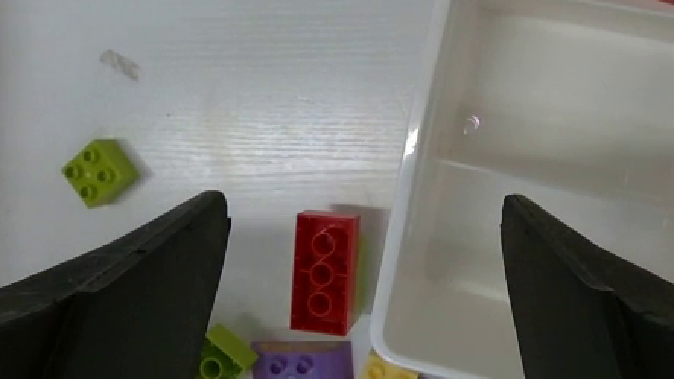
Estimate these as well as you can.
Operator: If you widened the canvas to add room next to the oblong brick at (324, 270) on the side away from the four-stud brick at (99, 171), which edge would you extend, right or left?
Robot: right
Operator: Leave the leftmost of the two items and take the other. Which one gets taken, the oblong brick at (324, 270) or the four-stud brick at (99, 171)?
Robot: the oblong brick
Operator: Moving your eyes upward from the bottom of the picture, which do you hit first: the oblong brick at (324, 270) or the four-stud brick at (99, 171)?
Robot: the oblong brick
